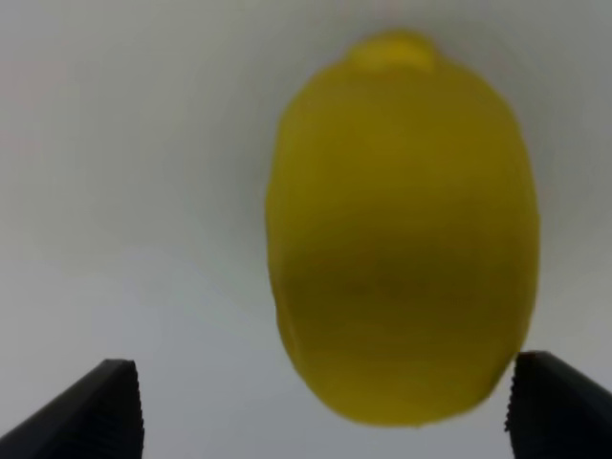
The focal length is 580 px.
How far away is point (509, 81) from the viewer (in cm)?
17.0

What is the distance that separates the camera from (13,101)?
0.184m

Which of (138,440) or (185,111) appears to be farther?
(185,111)

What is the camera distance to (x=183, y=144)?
184 millimetres

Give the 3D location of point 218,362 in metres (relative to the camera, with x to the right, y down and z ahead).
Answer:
(-0.034, 0.047, 0.213)

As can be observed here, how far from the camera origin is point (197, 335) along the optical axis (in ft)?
0.687

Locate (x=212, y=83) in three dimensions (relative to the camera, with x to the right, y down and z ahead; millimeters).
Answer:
(-30, -45, 177)

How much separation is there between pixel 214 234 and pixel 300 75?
6.0 cm

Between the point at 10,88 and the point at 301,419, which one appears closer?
the point at 10,88

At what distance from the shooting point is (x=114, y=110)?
0.182m

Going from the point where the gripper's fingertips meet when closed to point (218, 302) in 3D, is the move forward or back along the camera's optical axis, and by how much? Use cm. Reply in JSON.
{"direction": "forward", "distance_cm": 8.0}

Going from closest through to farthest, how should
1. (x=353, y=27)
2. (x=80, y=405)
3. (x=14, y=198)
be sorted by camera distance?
(x=80, y=405) < (x=353, y=27) < (x=14, y=198)

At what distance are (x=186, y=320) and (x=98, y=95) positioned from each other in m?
0.081

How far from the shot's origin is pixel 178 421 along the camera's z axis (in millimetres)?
222

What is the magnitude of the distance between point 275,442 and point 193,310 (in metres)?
0.060

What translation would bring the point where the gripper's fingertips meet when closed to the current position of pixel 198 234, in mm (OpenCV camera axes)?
(-41, -30, 72)

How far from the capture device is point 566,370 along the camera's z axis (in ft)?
0.356

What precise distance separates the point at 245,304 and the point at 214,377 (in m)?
0.033

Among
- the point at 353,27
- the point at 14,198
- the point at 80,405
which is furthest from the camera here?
the point at 14,198

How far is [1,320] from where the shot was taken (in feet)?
0.695

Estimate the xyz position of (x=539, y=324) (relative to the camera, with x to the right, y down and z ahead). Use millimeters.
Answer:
(77, 31, 196)

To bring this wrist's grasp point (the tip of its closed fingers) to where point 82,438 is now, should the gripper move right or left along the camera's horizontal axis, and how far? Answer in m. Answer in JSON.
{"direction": "left", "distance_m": 0.040}

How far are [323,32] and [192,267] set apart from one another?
0.088m

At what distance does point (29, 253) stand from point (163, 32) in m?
0.090

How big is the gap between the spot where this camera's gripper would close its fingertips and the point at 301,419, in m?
0.101

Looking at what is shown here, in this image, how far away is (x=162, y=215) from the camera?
0.194 metres

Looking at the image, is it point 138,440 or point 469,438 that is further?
point 469,438
